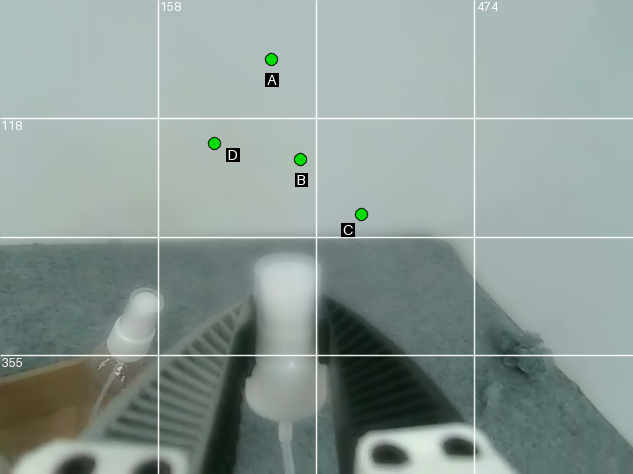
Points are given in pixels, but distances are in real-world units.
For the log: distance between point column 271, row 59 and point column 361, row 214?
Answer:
Estimated: 284 millimeters.
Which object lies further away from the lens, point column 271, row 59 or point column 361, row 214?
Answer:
Farther: point column 361, row 214
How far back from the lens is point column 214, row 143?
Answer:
It's 494 millimeters away.
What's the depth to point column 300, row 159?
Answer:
Looks like 553 millimeters.
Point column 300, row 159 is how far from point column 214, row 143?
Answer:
It's about 110 millimeters.
